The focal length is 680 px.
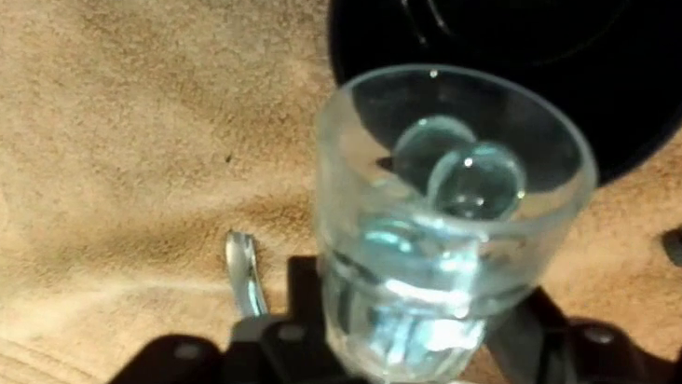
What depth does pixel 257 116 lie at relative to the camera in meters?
0.291

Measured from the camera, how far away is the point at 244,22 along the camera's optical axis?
0.272 m

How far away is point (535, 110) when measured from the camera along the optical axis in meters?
0.157

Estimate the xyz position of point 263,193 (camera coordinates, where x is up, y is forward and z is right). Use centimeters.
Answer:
(-0.1, 31.3, -3.6)

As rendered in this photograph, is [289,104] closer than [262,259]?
Yes

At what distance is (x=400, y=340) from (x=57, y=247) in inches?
11.17

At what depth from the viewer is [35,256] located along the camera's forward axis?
380mm

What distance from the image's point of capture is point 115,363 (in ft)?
1.361

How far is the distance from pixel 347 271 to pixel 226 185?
178mm

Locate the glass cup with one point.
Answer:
[453,248]

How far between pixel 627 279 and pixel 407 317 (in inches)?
6.75

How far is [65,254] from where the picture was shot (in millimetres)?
367

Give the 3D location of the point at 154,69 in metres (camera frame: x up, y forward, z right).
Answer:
(0.053, 0.294, -0.082)

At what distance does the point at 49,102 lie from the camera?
1.053 feet

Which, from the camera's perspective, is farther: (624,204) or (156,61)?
(156,61)

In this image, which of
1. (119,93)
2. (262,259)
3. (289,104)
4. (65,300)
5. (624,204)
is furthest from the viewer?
(65,300)

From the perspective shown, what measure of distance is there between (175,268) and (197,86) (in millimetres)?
99

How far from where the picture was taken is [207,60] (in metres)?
0.288
